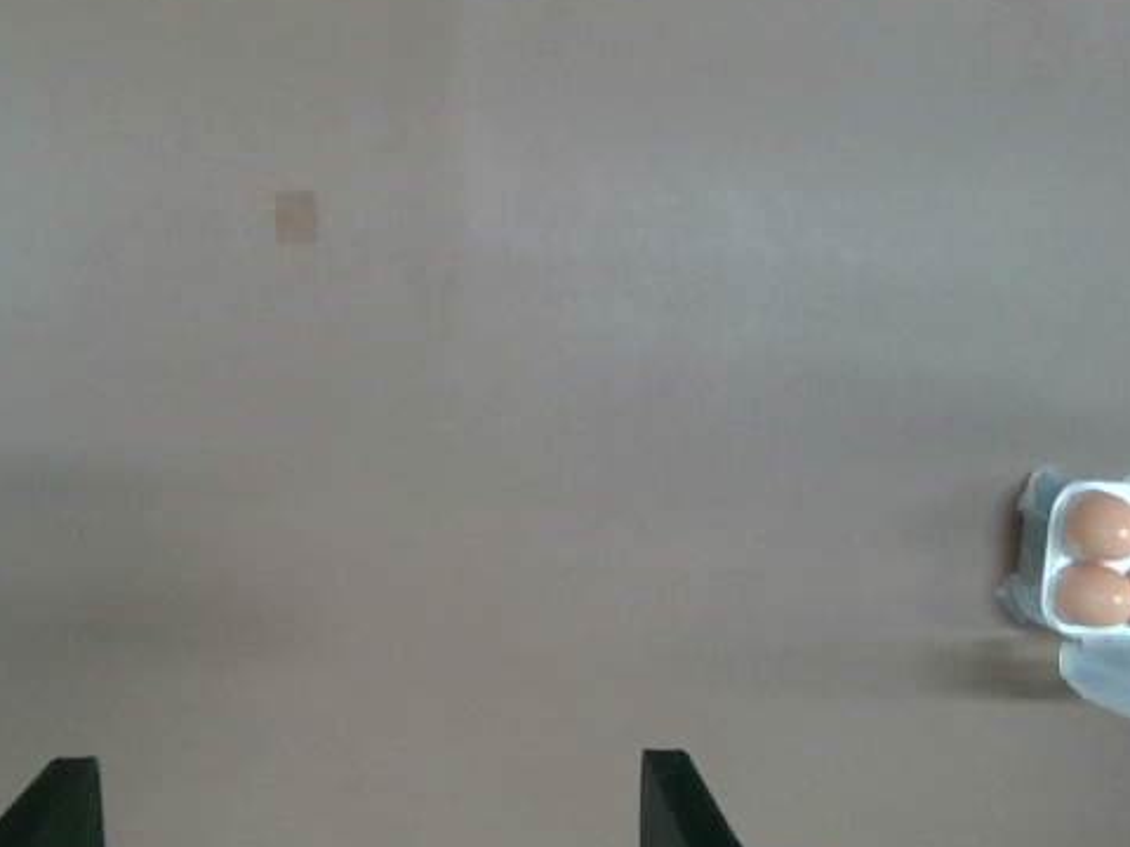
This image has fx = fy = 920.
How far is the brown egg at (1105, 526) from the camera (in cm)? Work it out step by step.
Real span ≈ 4.0 cm
Edge pixels: (1105, 492), (1105, 558)
Apparent span = 558 - 492 = 66 px
Distance from the camera = focal length · real span / apparent span = 920 · 4.0 / 66 = 55.8 cm
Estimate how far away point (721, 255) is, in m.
0.563
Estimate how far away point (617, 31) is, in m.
0.546
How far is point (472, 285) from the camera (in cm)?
55.4
